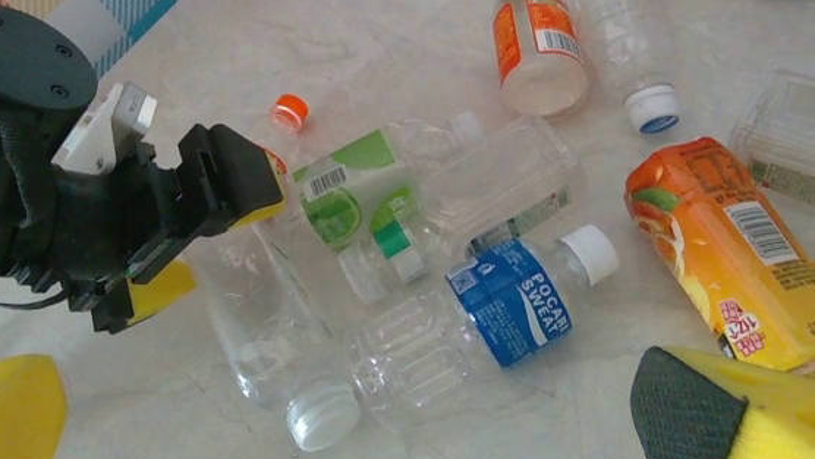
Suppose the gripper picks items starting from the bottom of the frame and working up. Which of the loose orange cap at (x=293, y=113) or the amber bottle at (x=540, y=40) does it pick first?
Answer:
the loose orange cap
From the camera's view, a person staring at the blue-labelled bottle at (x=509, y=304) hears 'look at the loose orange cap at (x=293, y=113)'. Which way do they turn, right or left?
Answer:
left
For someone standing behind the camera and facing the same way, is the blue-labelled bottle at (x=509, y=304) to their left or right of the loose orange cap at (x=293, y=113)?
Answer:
right
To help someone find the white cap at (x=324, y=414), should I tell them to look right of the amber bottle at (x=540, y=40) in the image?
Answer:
no
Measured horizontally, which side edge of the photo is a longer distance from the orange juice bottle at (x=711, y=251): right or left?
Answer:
left
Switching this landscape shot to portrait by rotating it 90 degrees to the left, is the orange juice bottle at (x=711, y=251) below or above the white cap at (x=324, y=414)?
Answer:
above
